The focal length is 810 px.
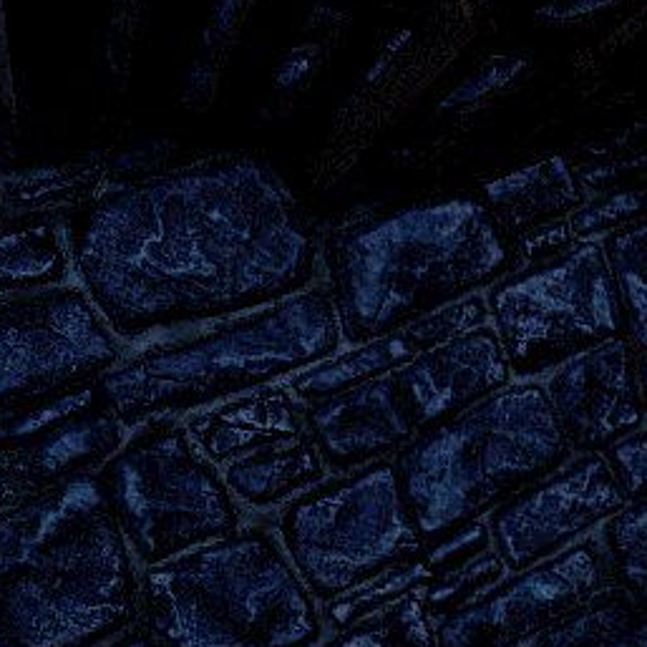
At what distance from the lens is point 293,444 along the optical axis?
4555 millimetres

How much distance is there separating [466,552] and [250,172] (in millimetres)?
2569

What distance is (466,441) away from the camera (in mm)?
4893

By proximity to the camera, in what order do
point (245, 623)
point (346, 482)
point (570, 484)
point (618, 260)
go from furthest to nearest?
point (618, 260), point (570, 484), point (346, 482), point (245, 623)

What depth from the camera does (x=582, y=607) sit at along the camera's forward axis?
4.95 m

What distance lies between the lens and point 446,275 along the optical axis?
504 cm

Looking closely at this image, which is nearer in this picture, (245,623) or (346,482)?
(245,623)

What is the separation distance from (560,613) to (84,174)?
3825 mm

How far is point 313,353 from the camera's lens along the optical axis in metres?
4.69

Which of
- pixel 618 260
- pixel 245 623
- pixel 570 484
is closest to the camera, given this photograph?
pixel 245 623

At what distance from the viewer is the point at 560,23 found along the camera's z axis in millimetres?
3316

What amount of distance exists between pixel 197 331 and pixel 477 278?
69.8 inches

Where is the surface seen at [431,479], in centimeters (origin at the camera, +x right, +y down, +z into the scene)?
(66, 96, 478)

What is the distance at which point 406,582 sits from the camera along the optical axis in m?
4.62

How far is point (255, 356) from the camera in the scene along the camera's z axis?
15.0 ft

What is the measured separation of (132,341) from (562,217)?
2846mm

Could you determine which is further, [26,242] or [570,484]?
[570,484]

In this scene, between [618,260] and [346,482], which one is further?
[618,260]

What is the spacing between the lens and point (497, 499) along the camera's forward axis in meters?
4.89

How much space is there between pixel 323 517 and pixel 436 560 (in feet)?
2.54

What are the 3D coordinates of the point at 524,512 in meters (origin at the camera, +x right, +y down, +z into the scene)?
(1.27, 1.21, 4.94)

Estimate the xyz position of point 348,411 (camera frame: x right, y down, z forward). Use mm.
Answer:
(149, 540, 4691)

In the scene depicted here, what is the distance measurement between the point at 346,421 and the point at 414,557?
36.2 inches
